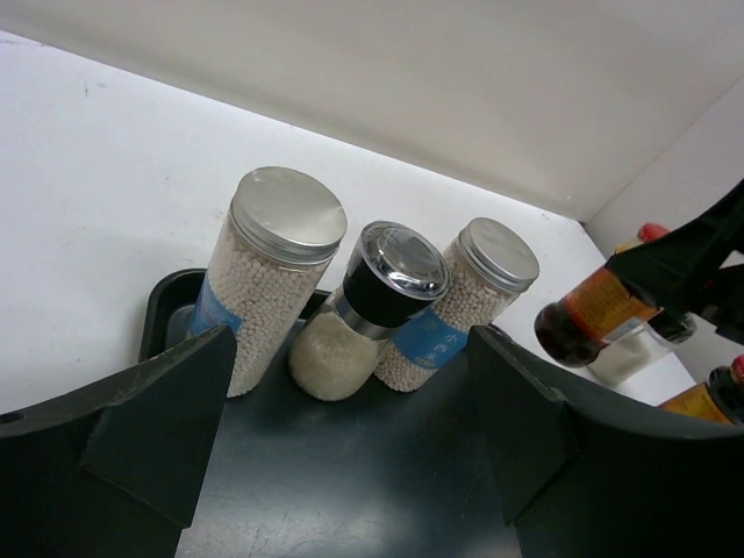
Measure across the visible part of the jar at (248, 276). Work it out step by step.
Physical span ~ 5.5 cm
Edge pixels: (211, 257), (304, 304)
Span in the image = sqrt((304 - 211)**2 + (304 - 257)**2) = 104 px
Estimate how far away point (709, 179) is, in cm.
72.3
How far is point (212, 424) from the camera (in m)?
0.13
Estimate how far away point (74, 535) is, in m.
0.07
